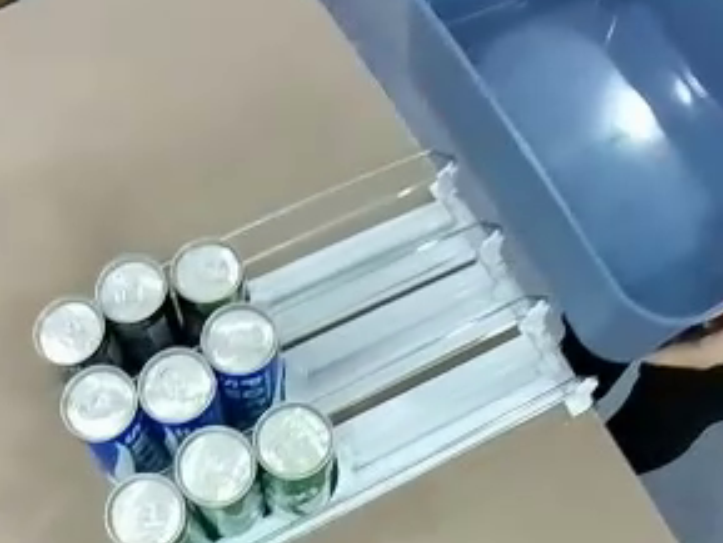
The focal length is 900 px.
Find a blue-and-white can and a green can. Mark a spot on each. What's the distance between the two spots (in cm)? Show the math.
Blue-and-white can: pixel (241, 349), depth ≈ 58.7 cm
Green can: pixel (296, 444), depth ≈ 56.7 cm
Gap across the image ≈ 7.2 cm
Depth gap = 58.7 - 56.7 = 2.0 cm
Total distance = √(gap across the image² + depth gap²) = √(7.2² + 2.0²) = 7.5 cm
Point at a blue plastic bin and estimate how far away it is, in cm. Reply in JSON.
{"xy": [646, 136], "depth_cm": 58.9}
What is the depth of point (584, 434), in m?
0.733
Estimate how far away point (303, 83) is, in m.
0.842
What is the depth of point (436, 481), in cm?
70.9
